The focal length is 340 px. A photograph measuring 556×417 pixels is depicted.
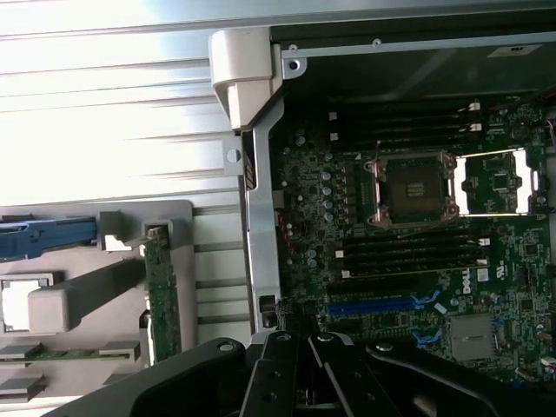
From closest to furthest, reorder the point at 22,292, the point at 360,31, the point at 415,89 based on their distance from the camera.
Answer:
the point at 360,31, the point at 415,89, the point at 22,292

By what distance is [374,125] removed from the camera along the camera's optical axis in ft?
1.135

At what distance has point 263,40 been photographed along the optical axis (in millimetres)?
197

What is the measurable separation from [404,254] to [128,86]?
13.39 inches

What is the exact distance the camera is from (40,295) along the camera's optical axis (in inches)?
8.88

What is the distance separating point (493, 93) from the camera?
0.343m

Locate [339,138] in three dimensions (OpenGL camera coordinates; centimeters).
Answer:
(6.2, 7.4, -34.2)

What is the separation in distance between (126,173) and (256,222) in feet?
0.740

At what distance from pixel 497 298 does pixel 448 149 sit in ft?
0.535

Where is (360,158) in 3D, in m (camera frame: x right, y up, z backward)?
(0.086, 0.055, -0.349)

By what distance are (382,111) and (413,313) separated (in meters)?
0.211

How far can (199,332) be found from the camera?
1.227 ft

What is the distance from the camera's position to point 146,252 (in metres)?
0.284

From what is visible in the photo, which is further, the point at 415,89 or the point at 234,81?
the point at 415,89

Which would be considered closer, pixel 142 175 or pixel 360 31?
pixel 360 31

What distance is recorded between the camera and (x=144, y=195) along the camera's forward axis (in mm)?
368

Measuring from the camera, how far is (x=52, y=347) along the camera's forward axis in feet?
1.198

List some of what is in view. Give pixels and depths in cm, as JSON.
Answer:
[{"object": "motherboard", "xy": [409, 252], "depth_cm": 35.1}, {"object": "gpu", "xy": [162, 293], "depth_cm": 31.4}]
